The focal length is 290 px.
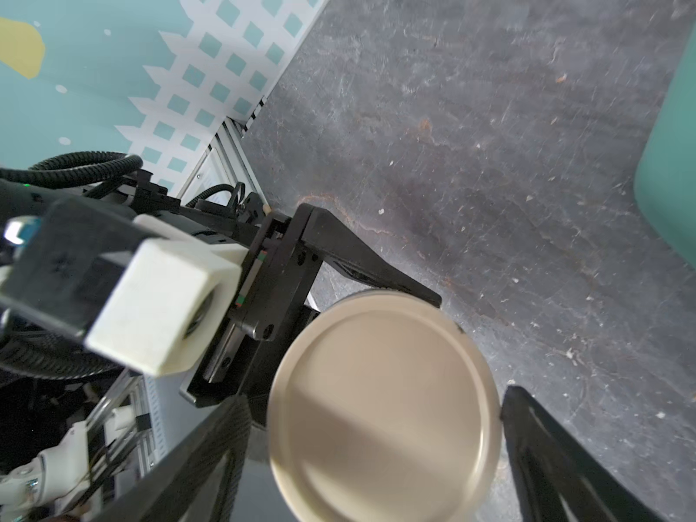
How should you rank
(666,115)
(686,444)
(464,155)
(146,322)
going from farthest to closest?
(464,155) → (686,444) → (666,115) → (146,322)

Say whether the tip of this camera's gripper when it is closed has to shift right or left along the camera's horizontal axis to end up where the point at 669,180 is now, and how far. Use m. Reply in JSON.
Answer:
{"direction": "right", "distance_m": 0.189}

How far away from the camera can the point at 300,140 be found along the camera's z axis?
1.575 ft

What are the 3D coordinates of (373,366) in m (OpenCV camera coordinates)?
(0.009, 0.033, 0.099)

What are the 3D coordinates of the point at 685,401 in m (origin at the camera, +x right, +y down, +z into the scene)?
(0.246, 0.096, 0.198)

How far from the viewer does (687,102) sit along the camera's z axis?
120 millimetres

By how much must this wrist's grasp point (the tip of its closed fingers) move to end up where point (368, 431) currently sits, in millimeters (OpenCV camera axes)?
(-1, 4, 1)

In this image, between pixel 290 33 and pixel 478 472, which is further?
pixel 290 33

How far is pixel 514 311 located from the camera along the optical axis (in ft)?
0.885

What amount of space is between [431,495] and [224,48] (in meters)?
0.666

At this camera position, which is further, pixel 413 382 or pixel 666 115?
pixel 666 115

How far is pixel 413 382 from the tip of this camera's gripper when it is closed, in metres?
0.018

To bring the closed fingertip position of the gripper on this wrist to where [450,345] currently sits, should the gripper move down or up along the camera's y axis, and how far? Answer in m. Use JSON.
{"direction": "up", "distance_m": 0.021}

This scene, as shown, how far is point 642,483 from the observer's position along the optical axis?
0.682 feet

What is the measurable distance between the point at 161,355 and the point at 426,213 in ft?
0.982

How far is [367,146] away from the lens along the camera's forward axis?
39.7cm

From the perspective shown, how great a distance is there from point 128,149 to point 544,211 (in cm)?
70.4

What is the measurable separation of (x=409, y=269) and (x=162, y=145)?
566 millimetres

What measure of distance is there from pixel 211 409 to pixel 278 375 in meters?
0.520

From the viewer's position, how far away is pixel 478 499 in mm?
91

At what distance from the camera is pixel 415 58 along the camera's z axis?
14.41 inches

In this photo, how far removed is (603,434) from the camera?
0.733 ft

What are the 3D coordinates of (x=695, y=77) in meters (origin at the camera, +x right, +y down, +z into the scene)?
(0.144, -0.071, 0.108)

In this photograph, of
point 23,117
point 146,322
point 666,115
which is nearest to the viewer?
point 146,322

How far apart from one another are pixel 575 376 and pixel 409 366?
0.231 m

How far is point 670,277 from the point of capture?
0.208 metres

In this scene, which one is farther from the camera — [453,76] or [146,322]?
[453,76]
